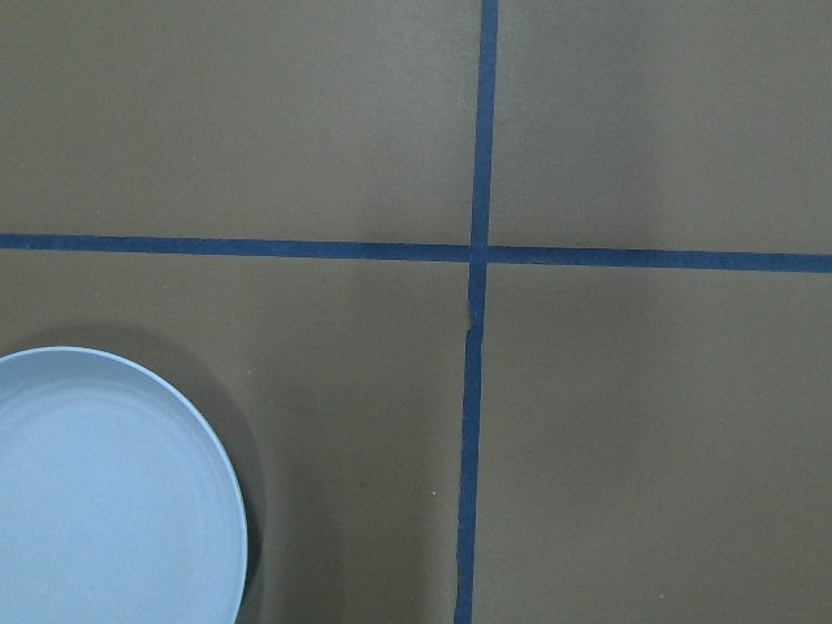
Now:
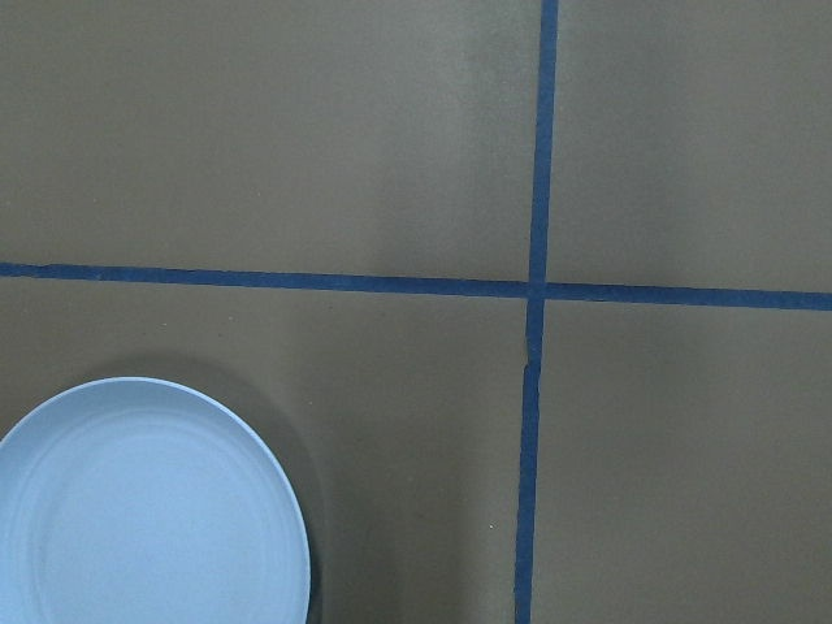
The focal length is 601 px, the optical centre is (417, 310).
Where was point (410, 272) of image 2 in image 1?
[350, 237]
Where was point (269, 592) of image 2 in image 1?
[208, 565]
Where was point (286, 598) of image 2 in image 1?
[225, 571]
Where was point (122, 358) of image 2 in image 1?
[54, 329]
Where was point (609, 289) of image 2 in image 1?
[551, 252]
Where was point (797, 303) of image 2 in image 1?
[738, 264]
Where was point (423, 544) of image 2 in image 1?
[365, 513]
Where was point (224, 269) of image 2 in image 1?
[159, 236]
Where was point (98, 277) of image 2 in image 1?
[27, 245]
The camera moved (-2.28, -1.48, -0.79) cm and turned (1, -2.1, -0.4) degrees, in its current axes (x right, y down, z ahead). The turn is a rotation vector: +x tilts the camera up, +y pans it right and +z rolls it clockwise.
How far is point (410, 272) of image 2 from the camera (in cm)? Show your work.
Match in image 1: (350, 237)
Lens distortion: small
Without the rotation = (350, 237) rotated by (-1, 2.1, 0.4) degrees = (373, 247)
Parallax in x = 373 - 410 = -37 px
Pixels from centre = 373 - 417 = -44 px
Depth = (focal length * move right - pixels from centre * move ahead) / parallax = (601 * (-2.28) - (-44) * (-0.79)) / (-37) = (-1370.28 - 34.76) / (-37) = -1405.04 / (-37) = 38.0 cm
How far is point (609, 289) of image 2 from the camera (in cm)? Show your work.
Match in image 1: (551, 252)
Lens distortion: small
Without the rotation = (551, 252) rotated by (-1, 2.1, 0.4) degrees = (574, 263)
Parallax in x = 574 - 609 = -35 px
Pixels from centre = 574 - 417 = 157 px
Depth = (focal length * move right - pixels from centre * move ahead) / parallax = (601 * (-2.28) - 157 * (-0.79)) / (-35) = (-1370.28 - (-124.03)) / (-35) = -1246.25 / (-35) = 35.6 cm
